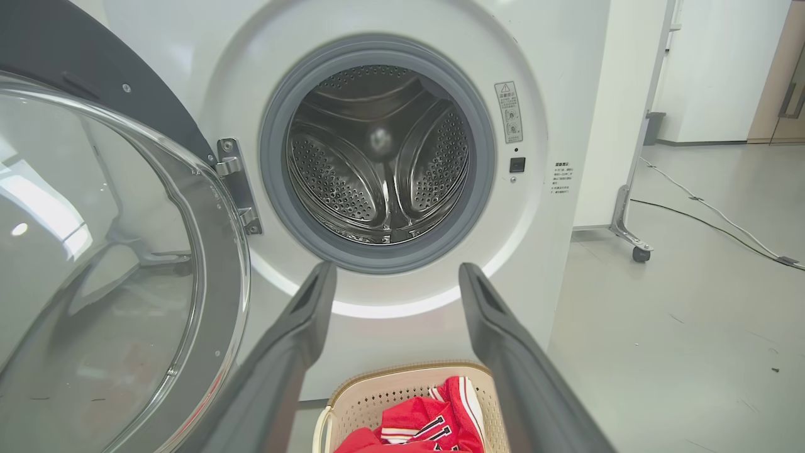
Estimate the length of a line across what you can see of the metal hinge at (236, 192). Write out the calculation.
Actual span ≈ 14.1 cm
Opposite edges: (221, 139), (248, 234)
Span in pixels = √((248 - 221)² + (234 - 139)²) = 99 px
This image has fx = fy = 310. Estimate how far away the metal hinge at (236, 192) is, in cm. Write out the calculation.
Depth = focal length · actual span / span in pixels = 310 · 14.1 / 99 = 44.2 cm
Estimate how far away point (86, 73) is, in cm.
22.7
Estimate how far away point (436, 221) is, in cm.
49.1
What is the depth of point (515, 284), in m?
0.532
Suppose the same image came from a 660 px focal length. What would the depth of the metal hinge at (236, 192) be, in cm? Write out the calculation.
Depth = focal length · actual span / span in pixels = 660 · 14.1 / 99 = 94.0 cm
